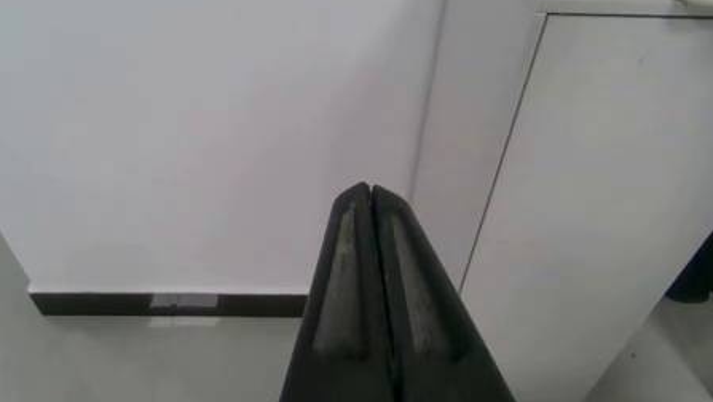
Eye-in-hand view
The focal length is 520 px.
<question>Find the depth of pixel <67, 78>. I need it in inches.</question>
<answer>~25.6 inches</answer>
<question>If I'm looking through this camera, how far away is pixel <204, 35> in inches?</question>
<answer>~24.6 inches</answer>
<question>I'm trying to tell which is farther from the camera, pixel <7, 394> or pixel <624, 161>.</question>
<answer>pixel <7, 394></answer>
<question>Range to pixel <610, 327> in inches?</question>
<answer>~25.1 inches</answer>
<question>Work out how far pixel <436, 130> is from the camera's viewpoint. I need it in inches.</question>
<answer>~25.6 inches</answer>
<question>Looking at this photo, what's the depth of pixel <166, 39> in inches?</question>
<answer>~24.6 inches</answer>
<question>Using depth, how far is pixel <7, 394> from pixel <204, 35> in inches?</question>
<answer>~28.1 inches</answer>
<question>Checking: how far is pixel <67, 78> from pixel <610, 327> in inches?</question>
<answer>~29.3 inches</answer>
